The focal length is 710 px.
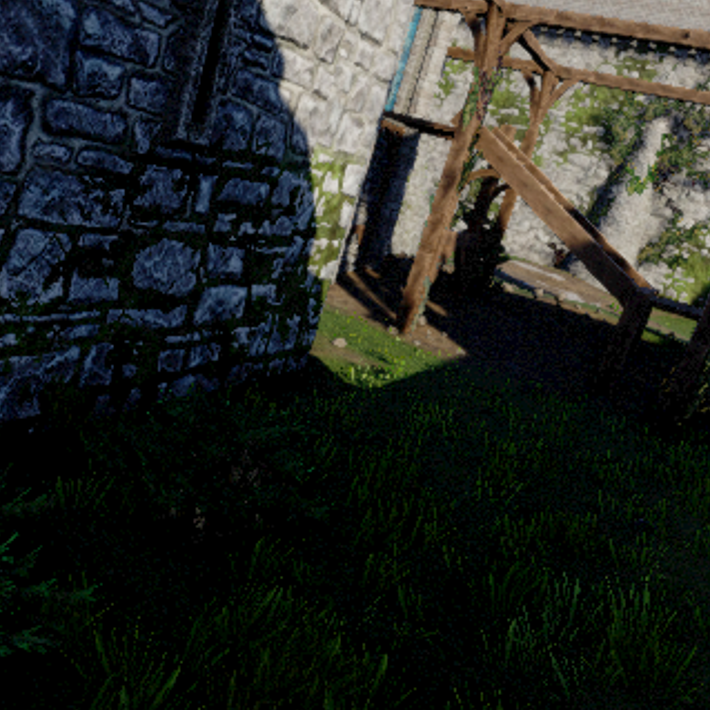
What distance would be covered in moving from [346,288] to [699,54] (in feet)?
97.9

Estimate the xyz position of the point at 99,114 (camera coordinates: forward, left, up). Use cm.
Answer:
(649, 247, 232)

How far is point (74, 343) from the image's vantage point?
7.37m

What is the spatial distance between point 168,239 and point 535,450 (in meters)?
6.40

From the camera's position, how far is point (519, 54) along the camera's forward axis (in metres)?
42.9

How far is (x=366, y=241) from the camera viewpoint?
22340 mm

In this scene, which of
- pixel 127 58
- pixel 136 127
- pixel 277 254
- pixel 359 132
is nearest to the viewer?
pixel 127 58

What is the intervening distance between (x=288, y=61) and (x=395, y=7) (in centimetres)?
280

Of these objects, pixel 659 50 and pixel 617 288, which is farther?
pixel 659 50

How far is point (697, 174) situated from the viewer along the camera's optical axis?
39.6 m

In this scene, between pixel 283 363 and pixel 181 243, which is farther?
pixel 283 363

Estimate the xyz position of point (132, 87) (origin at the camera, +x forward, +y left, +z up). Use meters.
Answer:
(6.73, 2.22, 2.66)

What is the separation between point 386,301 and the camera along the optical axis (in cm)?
2029

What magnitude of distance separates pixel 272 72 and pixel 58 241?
11.9 ft

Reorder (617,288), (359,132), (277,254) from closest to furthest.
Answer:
1. (277,254)
2. (359,132)
3. (617,288)

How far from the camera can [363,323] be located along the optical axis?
57.7 ft

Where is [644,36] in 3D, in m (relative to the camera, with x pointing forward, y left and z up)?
(14.87, -5.80, 6.52)

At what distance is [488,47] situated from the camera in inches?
630

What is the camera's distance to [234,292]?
9729mm

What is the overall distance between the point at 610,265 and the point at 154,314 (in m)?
12.0

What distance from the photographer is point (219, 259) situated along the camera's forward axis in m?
9.11

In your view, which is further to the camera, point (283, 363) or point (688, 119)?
point (688, 119)

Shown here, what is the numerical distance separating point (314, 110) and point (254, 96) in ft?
4.82
